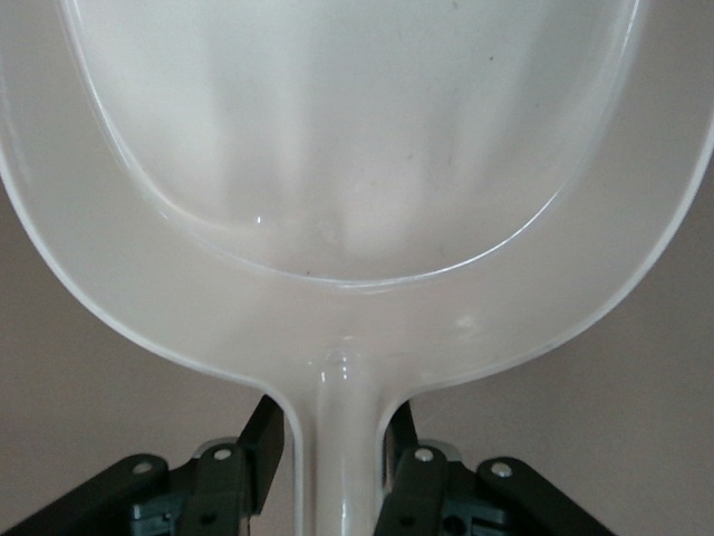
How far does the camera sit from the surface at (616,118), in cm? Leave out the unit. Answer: 15.1
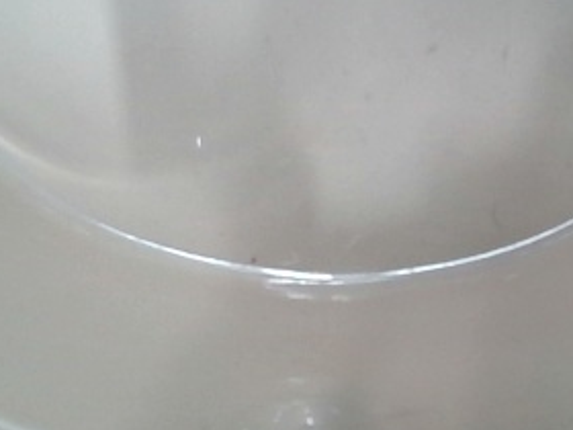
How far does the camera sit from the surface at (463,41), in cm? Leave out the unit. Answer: 17.0
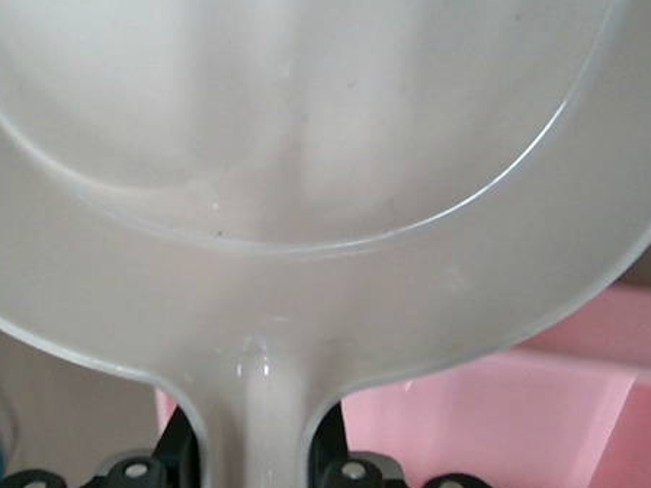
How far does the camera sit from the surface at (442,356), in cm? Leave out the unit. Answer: 14.0
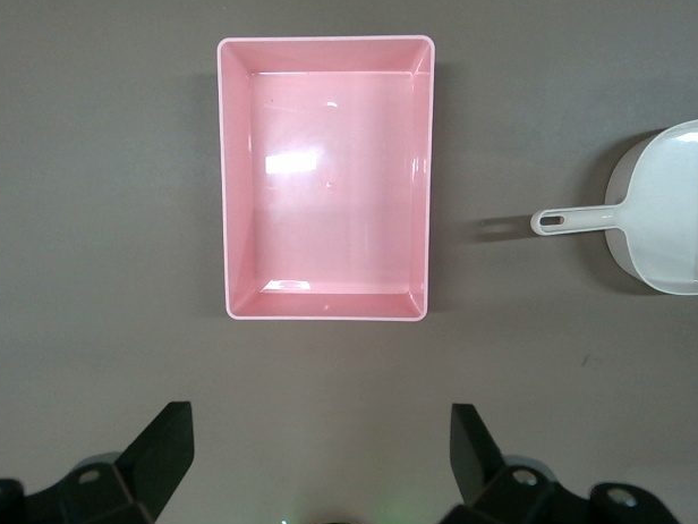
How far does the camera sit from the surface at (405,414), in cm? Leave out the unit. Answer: 64.1
